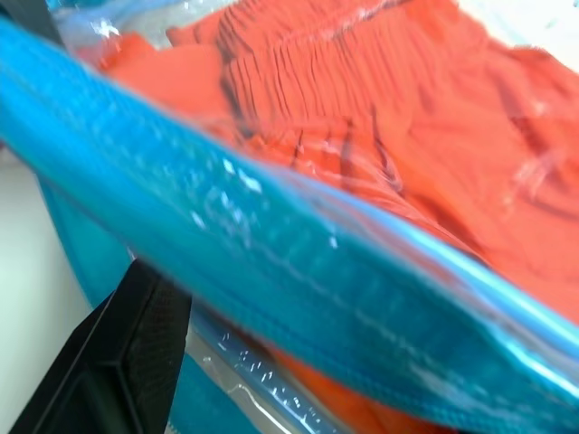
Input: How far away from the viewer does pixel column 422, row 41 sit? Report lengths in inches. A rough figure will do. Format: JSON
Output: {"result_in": 7}
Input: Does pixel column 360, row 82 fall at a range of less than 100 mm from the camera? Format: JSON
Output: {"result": false}
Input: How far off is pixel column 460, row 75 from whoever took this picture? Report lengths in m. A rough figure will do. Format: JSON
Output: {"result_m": 0.19}
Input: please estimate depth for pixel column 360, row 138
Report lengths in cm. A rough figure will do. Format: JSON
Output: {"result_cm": 15}
